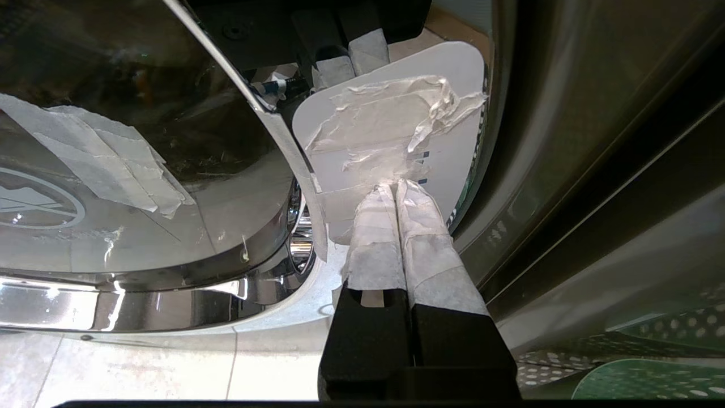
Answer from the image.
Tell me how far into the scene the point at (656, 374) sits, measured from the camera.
0.345 m
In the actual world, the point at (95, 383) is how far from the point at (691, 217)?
0.871 m
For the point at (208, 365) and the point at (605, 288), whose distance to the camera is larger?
the point at (208, 365)
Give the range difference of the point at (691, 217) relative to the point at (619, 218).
-0.033 m
